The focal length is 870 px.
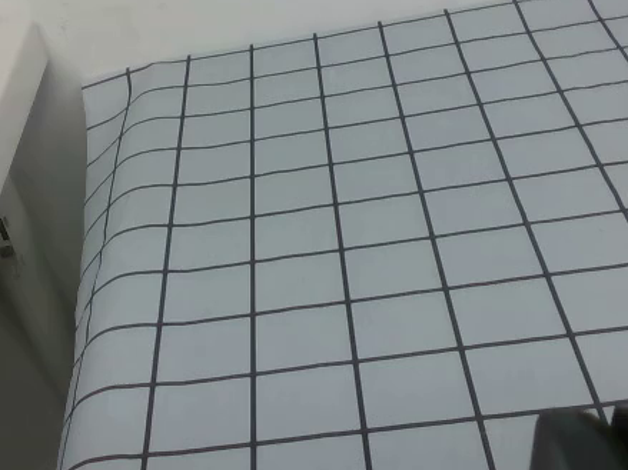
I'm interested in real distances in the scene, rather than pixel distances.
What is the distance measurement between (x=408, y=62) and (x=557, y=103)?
12.2 centimetres

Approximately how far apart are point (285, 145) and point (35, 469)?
51.1 cm

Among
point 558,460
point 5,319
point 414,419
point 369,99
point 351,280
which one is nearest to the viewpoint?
point 558,460

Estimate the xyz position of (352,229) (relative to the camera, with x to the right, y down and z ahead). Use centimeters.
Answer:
(2.3, -0.3, 51.3)

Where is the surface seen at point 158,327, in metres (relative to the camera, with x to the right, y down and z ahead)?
(-0.085, 0.051, 0.468)

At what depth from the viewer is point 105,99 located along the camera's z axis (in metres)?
0.697

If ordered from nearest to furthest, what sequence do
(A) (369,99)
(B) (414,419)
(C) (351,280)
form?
(B) (414,419) → (C) (351,280) → (A) (369,99)

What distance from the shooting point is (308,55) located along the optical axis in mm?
692

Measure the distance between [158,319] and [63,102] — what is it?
1.105ft

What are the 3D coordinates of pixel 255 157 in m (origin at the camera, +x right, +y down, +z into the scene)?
(-0.040, -0.052, 0.587)

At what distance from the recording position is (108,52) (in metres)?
0.713

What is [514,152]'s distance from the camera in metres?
0.553

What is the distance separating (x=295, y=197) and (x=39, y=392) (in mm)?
427

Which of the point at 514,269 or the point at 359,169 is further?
the point at 359,169

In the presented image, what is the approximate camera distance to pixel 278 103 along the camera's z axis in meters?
0.639

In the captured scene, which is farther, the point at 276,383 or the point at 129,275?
the point at 129,275

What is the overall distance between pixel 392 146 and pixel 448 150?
37 mm

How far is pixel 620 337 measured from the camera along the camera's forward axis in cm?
42.3

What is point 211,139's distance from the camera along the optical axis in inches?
24.11

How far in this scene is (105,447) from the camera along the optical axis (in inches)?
16.05

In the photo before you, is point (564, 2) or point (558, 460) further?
point (564, 2)

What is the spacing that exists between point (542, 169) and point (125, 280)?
0.846 ft

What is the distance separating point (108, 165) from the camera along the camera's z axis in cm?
62.0
